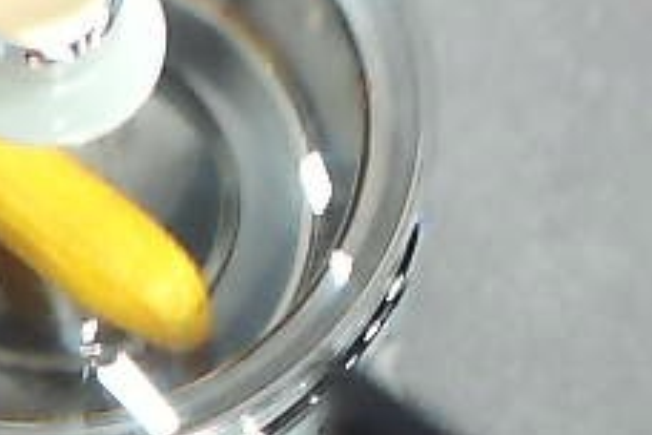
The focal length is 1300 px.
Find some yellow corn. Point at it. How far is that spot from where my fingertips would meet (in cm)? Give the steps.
Where the fingertips would meet: at (146, 395), depth ≈ 13.3 cm
Yellow corn: at (32, 201), depth ≈ 42.7 cm
Ahead = object depth − fingertip depth = 42.7 − 13.3 = 29.4 cm
Right of the fingertips ≈ -3.8 cm
Down from the fingertips ≈ -0.4 cm
Straight-line distance = √(ahead² + right² + down²) = √(29.4² + (-3.8)² + (-0.4)²) = 29.6 cm
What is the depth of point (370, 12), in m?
0.422
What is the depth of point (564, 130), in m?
0.551
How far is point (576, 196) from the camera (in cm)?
53.9
